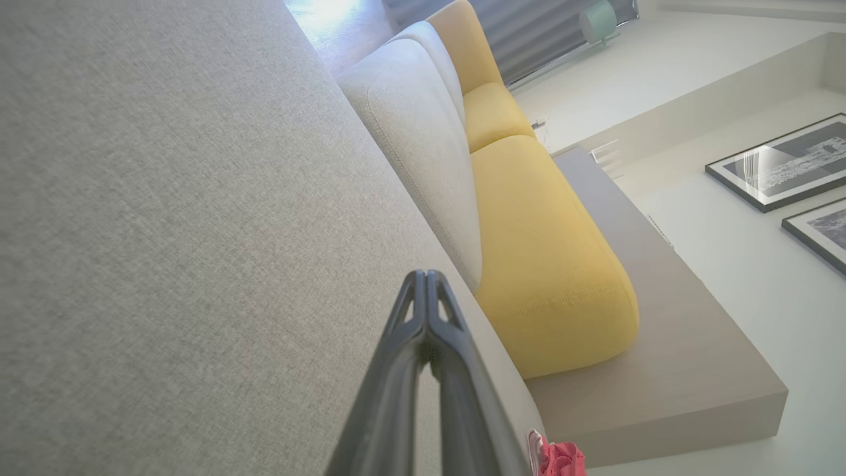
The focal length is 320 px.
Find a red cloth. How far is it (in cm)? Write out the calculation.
Pixel: (562, 458)
Endpoints: (543, 456), (584, 456)
Size in the image = 584 - 543 = 41 px
Physical size ≈ 6.3 cm
Distance from the camera = focal length · physical size / size in the image = 320 · 6.3 / 41 = 49.2 cm
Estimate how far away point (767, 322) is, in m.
0.968
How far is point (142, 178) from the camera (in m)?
0.141
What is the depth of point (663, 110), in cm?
170.6
